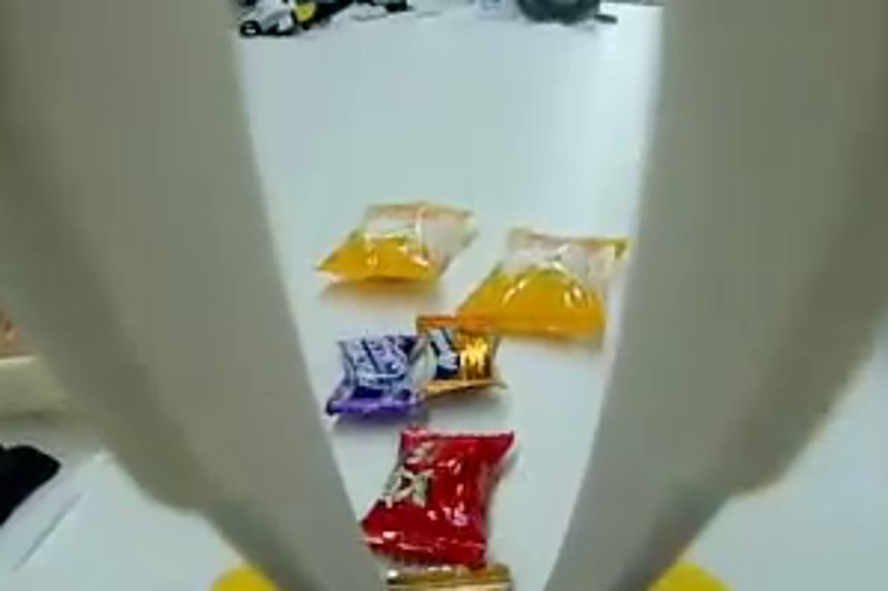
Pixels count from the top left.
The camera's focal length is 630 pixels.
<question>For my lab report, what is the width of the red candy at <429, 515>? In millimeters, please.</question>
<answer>About 24 mm across.</answer>
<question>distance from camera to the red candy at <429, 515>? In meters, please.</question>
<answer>The depth is 0.133 m.</answer>
